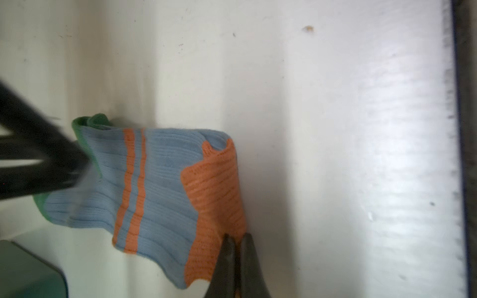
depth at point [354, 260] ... 78 millimeters
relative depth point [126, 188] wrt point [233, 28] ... 38 millimeters
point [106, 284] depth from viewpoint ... 177 millimeters
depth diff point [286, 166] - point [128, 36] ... -60 millimeters
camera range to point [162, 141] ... 118 millimeters
